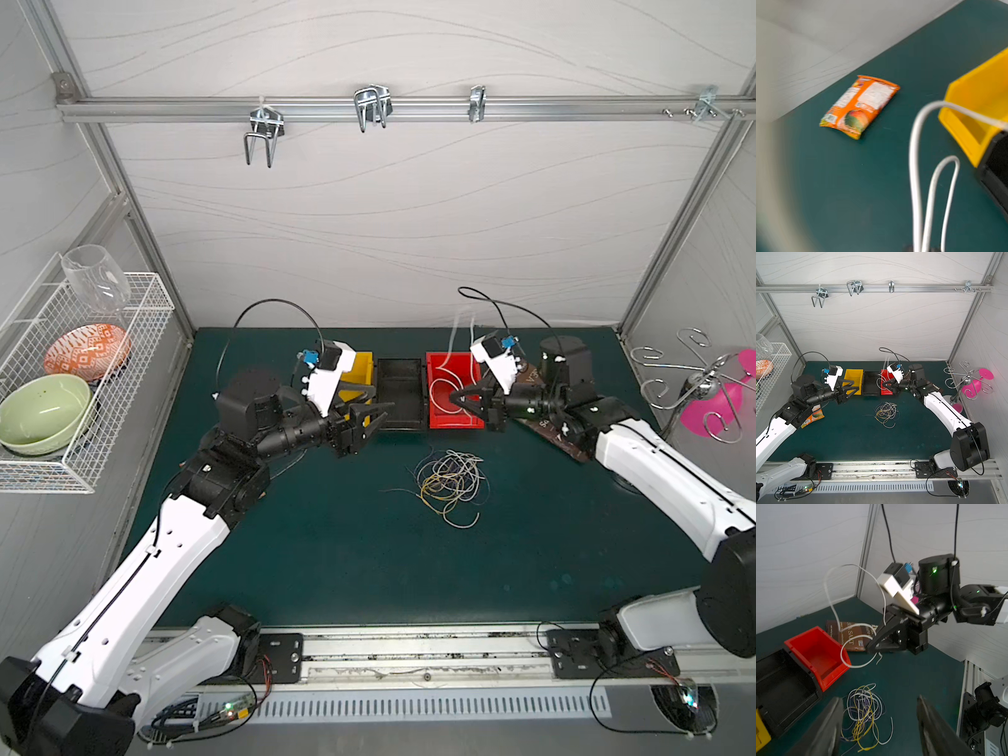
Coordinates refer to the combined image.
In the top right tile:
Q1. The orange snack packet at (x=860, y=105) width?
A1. ~6.0 inches

